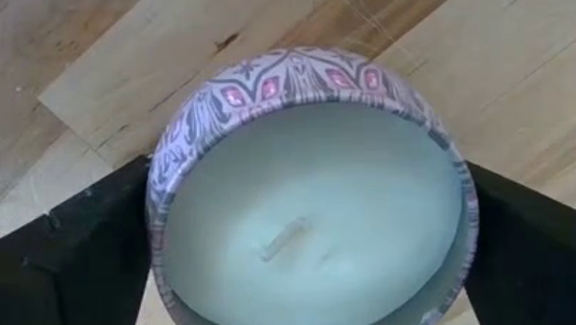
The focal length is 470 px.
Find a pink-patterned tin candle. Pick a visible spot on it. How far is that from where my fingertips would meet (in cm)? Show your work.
Where the fingertips would meet: pixel (296, 181), depth ≈ 11.0 cm
Pink-patterned tin candle: pixel (309, 214), depth ≈ 8.5 cm
Forward = object depth − fingertip depth = 8.5 − 11.0 = -2.5 cm
Right of the fingertips ≈ 0.0 cm
Down from the fingertips ≈ 0.2 cm
Distance = √(forward² + right² + down²) = √((-2.5)² + 0.0² + 0.2²) = 2.5 cm
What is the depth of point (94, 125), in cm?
10.7
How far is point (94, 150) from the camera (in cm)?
10.9
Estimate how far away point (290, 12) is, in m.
0.10
